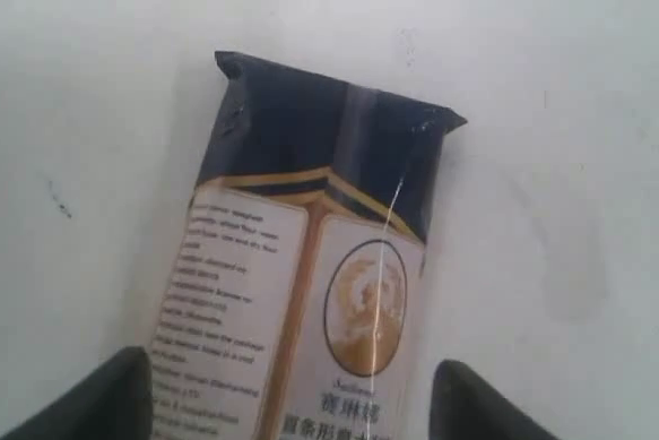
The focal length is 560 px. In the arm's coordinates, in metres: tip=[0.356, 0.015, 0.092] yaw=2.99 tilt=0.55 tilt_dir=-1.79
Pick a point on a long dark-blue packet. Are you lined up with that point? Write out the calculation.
Long dark-blue packet: pixel (297, 307)
Where the gripper would land: (282, 381)
Error right in the image ≈ 0.004 m
Error up in the image ≈ 0.025 m
Image right, in the arm's axes = (cos(yaw), sin(yaw)) = (cos(2.99), sin(2.99)) = (-0.989, 0.151)
Image up, in the arm's axes = (-sin(yaw), cos(yaw)) = (-0.151, -0.989)
Move = error right × image right + error up × image up = 0.004 × (-0.989, 0.151) + 0.025 × (-0.151, -0.989) = (-0.008, -0.024) m
New position = tip + move = (0.356, 0.015) + (-0.008, -0.024) = (0.348, -0.009) m
Distance to move = √((-0.008)² + (-0.024)²) = 0.025 m
Lined up (within 0.02 m)? 0.025 ≥ 0.02, so no
